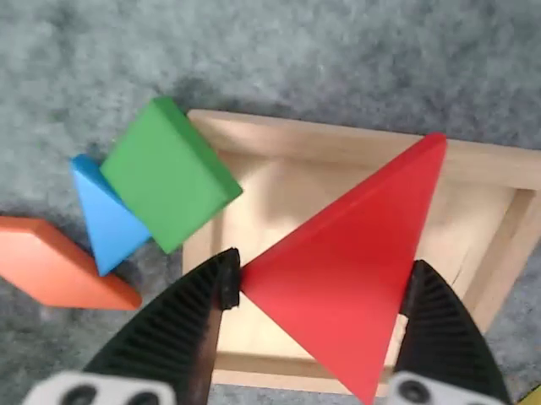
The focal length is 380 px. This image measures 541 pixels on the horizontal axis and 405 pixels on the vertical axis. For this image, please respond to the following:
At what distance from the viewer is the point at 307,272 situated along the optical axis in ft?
0.355

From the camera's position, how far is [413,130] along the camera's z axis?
0.123 m

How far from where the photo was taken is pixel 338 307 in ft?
0.373

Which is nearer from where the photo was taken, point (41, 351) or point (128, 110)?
point (128, 110)

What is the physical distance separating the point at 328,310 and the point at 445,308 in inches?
1.28

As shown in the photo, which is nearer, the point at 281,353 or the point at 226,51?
the point at 226,51

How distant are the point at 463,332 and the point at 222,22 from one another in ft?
0.335

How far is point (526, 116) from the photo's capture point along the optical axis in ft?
0.394

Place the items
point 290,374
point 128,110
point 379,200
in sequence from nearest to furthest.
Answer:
point 379,200 < point 128,110 < point 290,374

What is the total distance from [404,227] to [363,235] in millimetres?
11

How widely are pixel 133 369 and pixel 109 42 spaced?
0.292 ft

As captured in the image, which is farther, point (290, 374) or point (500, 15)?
point (290, 374)

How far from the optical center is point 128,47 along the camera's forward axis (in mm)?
112

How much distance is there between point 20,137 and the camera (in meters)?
0.125

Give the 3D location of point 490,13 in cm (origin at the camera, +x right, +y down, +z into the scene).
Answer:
(5.9, -5.3, 10.6)

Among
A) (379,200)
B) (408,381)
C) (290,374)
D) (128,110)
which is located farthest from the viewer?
(290,374)

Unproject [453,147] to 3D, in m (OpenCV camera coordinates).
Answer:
(0.052, -0.017, 0.114)

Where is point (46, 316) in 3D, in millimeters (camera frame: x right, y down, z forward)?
(-101, 49, 164)

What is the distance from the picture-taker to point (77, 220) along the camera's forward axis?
0.461 ft

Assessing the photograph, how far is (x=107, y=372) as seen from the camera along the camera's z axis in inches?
3.01

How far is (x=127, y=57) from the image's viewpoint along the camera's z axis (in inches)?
4.44

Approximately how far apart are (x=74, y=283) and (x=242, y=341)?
0.072 meters

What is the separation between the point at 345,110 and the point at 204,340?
0.078 m
